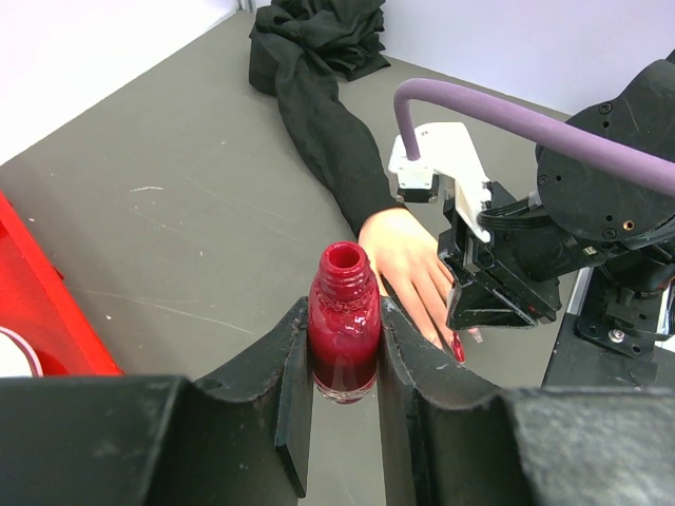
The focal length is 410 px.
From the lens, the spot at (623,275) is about 41 cm away.
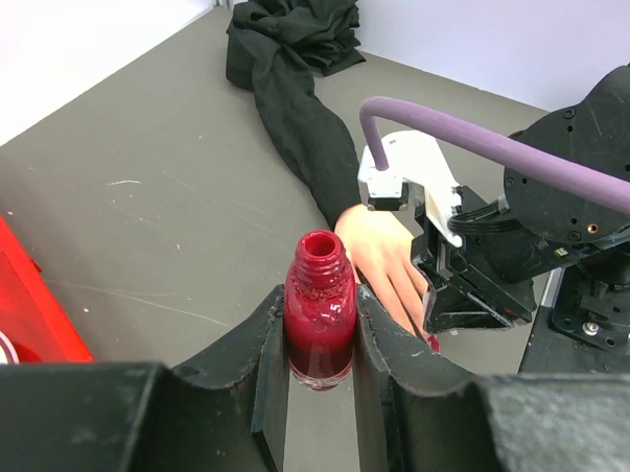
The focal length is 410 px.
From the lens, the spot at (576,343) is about 39 cm away.
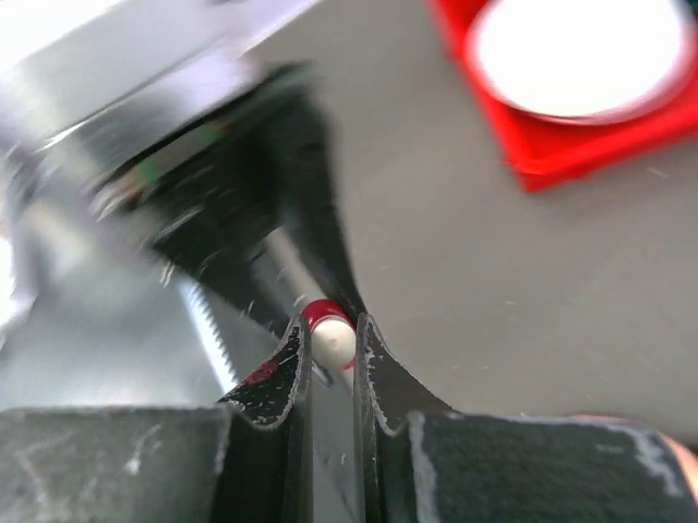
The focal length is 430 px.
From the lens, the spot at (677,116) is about 39 cm away.
